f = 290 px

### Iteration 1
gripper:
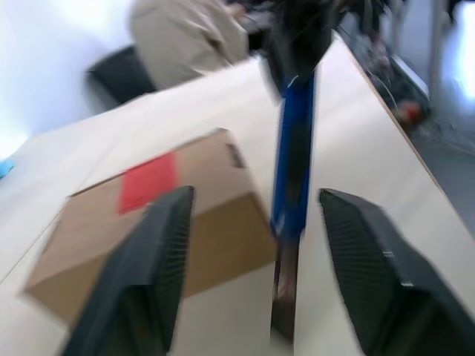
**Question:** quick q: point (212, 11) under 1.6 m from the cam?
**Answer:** Yes

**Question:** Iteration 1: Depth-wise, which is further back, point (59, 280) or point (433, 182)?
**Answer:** Point (433, 182)

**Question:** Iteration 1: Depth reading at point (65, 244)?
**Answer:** 0.195 m


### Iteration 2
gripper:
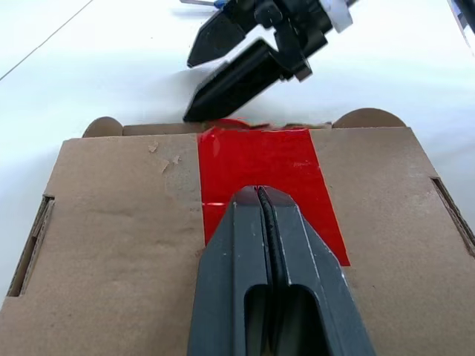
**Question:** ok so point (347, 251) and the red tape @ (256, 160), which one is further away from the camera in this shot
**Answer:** The red tape @ (256, 160)

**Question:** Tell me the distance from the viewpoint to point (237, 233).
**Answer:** 0.066 m

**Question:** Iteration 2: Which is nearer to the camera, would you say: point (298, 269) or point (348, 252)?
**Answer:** Point (298, 269)

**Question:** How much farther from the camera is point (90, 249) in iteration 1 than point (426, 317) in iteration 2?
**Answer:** 0.094 m

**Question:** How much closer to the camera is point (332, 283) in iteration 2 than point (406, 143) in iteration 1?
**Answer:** 0.224 m

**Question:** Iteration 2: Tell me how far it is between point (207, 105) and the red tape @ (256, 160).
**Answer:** 0.084 m

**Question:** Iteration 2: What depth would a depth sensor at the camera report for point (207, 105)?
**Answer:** 0.191 m

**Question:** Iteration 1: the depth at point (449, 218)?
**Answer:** 0.203 m

